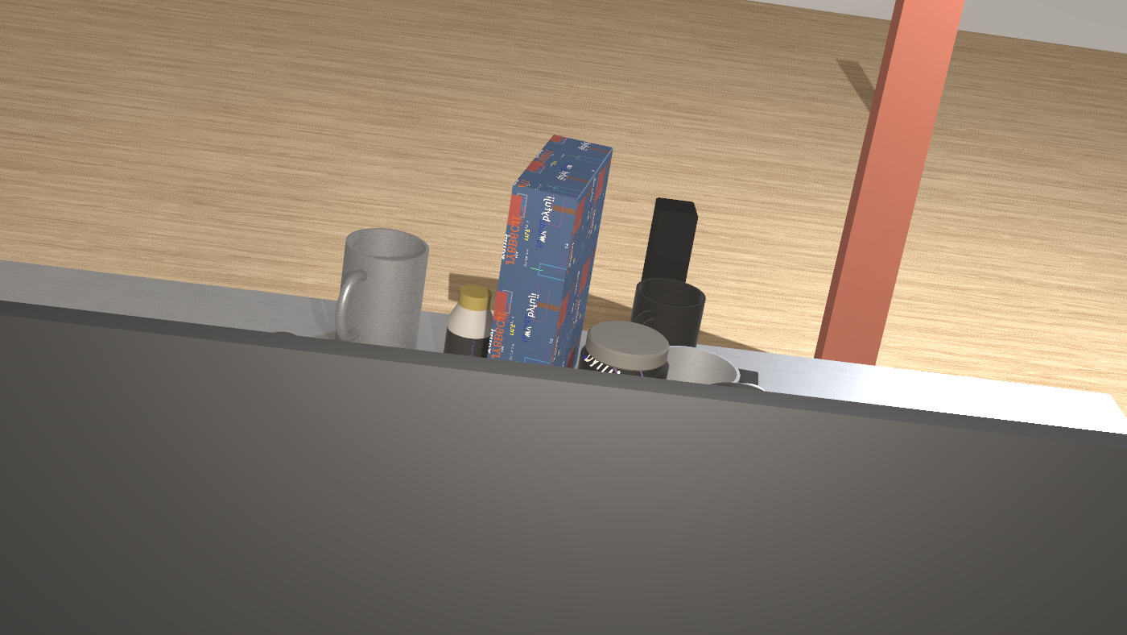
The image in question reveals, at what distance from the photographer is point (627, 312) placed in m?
3.595

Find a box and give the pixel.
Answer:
(550,254)

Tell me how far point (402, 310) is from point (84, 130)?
8.328 feet

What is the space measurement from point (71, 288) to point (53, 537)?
0.707m

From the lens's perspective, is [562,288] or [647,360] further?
[562,288]

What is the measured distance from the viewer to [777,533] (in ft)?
3.739

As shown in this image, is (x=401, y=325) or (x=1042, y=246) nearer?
(x=401, y=325)

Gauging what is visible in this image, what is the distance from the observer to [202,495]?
1.112m

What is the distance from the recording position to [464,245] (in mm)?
3784

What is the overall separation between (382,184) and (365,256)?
92.57 inches

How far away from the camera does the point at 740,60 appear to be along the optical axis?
542.8 centimetres

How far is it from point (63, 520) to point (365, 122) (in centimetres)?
333.8

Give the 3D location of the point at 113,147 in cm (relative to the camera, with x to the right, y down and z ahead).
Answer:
(-98.2, -37.0, 398.8)

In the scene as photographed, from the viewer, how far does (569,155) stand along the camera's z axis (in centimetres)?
167.1

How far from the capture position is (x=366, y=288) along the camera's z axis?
5.618ft

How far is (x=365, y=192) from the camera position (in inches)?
156.48

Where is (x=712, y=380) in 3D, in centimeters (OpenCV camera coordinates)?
(13.6, 5.8, 166.6)

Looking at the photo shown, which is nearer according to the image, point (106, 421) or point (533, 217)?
point (106, 421)
